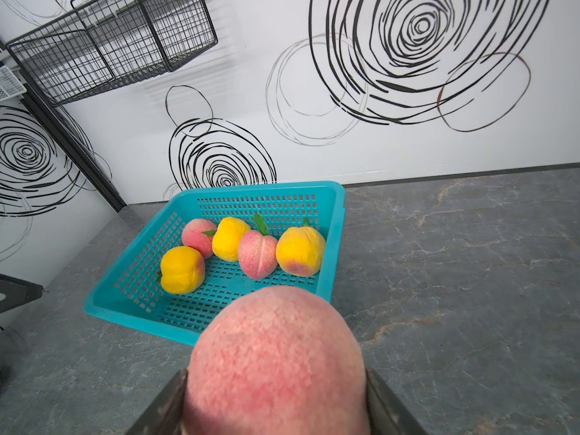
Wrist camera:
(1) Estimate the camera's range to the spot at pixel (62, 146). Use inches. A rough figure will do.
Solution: Approx. 26 in
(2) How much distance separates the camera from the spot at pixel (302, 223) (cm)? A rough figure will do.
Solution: Approx. 44 cm
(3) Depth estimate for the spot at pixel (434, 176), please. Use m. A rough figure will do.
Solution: Approx. 0.52 m
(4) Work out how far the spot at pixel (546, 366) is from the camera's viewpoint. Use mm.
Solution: Approx. 260 mm
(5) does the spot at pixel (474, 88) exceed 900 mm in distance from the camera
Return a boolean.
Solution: False
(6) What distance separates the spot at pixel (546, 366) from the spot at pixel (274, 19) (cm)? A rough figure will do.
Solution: Approx. 57 cm
